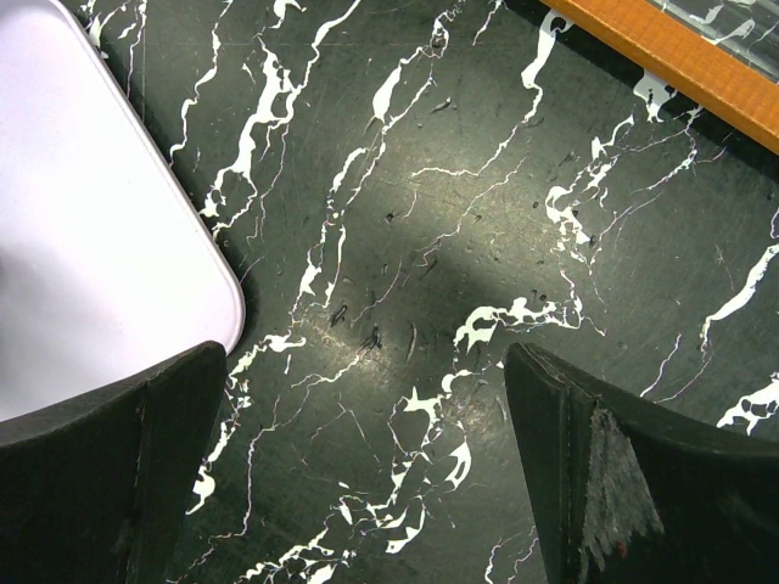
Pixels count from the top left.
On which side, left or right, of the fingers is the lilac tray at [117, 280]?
From what I can see, left.

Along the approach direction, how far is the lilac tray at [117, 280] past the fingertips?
Around 3.7 in forward.

